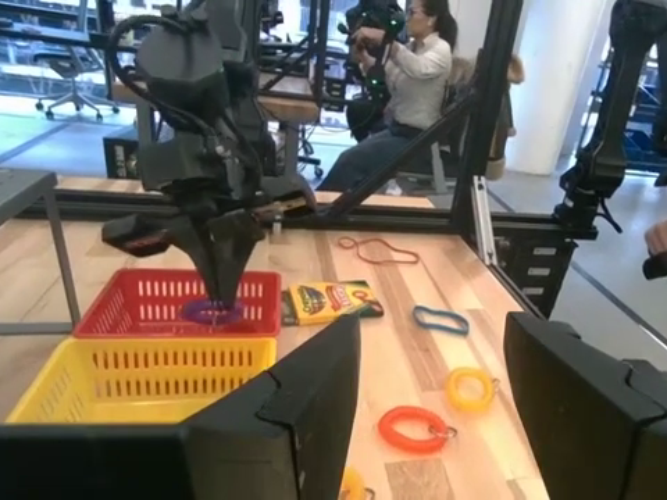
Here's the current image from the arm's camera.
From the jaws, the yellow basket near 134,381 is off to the left as seen in the photo.
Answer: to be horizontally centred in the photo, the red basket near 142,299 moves right.
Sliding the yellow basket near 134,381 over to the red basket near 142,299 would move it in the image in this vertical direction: up.
